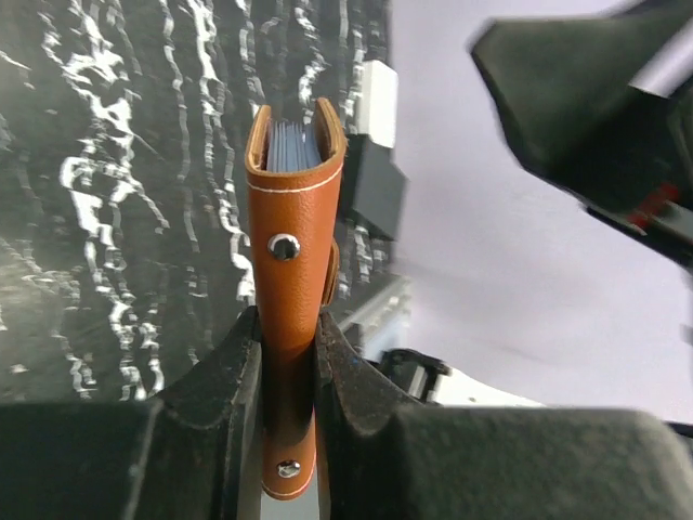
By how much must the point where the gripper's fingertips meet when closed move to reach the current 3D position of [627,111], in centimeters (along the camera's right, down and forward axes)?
(13.0, -7.9, 5.1)

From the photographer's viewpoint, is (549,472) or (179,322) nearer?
(549,472)

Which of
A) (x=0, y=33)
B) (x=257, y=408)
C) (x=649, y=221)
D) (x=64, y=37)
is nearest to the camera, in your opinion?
(x=257, y=408)

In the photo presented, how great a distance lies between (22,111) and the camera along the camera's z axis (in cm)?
24.5

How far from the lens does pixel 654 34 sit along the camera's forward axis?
0.19 m

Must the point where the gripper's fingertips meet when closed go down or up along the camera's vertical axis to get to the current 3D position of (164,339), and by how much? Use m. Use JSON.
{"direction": "down", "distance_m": 0.044}

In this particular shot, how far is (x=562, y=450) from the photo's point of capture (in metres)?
0.03

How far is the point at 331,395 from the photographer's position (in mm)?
82

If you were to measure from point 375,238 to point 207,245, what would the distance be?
35.7 cm

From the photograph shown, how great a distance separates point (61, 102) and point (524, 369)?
73.8 centimetres

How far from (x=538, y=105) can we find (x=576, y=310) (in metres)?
0.61

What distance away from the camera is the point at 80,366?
292mm

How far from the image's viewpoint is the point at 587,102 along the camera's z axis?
0.19 meters

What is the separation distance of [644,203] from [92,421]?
20.3cm

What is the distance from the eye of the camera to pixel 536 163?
20.4cm

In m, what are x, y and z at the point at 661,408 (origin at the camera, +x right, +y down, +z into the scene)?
(0.441, 0.211, 0.703)

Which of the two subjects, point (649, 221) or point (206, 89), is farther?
point (206, 89)

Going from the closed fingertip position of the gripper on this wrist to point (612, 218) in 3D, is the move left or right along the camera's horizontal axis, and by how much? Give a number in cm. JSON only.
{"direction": "right", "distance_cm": 12.4}

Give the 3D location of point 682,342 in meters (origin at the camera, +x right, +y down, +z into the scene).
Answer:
(0.446, 0.111, 0.668)

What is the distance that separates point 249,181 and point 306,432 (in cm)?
7.5

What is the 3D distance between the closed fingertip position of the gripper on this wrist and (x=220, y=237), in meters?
0.27

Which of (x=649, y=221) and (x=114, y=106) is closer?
(x=649, y=221)

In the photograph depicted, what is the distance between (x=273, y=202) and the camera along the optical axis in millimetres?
94

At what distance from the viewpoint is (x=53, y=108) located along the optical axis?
261 millimetres

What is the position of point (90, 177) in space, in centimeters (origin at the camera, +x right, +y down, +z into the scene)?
(-16.6, -5.4, 28.7)

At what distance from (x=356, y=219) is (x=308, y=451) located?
0.50 metres

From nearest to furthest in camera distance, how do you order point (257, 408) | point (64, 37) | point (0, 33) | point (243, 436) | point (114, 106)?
point (243, 436), point (257, 408), point (0, 33), point (64, 37), point (114, 106)
